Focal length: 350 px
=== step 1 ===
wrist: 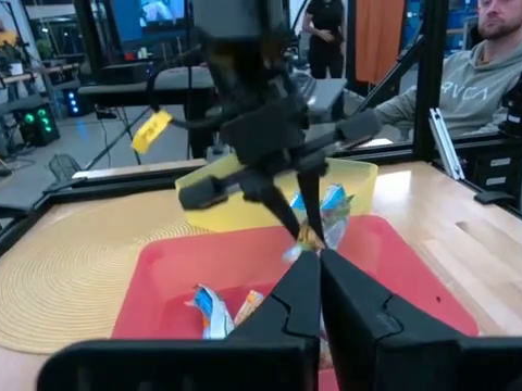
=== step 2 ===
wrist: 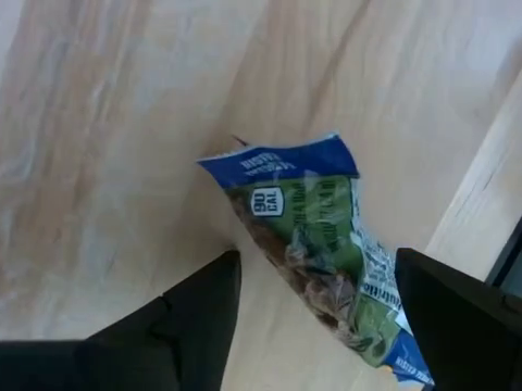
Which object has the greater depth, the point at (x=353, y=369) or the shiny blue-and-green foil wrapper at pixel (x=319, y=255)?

The point at (x=353, y=369).

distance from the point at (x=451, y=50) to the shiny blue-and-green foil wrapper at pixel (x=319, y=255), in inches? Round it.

3 inches.

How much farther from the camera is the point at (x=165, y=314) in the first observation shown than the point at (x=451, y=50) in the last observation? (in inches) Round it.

10 inches.

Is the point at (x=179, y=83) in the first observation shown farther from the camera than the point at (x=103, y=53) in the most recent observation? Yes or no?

Yes.

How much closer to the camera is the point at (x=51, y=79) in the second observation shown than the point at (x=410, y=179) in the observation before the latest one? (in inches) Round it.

22 inches.

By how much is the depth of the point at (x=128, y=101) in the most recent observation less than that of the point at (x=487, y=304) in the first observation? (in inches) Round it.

10 inches.

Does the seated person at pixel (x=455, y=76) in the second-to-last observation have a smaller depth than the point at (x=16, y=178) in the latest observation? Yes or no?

No.

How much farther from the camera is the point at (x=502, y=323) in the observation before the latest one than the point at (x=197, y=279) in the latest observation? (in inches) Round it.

9 inches.

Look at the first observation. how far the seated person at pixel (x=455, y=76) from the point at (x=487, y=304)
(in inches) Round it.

60 inches.

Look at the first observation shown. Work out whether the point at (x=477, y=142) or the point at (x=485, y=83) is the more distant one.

The point at (x=485, y=83).

